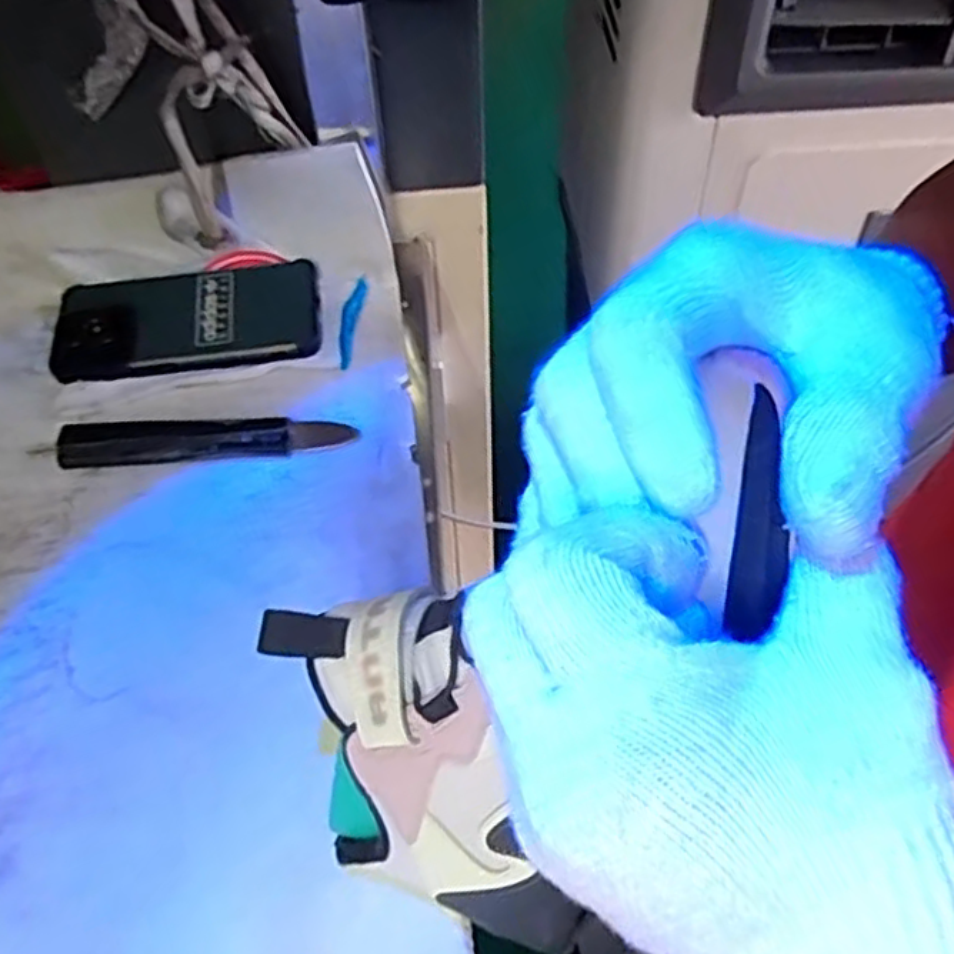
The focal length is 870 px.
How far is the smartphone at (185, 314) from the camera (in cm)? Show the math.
Opposite edges: (52, 338), (320, 307)
Actual size across the view: about 17.3 cm
Apparent size = sqrt((320 - 52)^2 + (338 - 307)^2) = 270 px
Depth = focal length * actual size / apparent size = 870 * 17.3 / 270 = 55.7 cm
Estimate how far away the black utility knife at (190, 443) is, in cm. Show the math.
Opposite edges: (55, 447), (359, 433)
Actual size across the view: about 17.7 cm
Apparent size = sqrt((359 - 55)^2 + (447 - 433)^2) = 304 px
Depth = focal length * actual size / apparent size = 870 * 17.7 / 304 = 50.7 cm
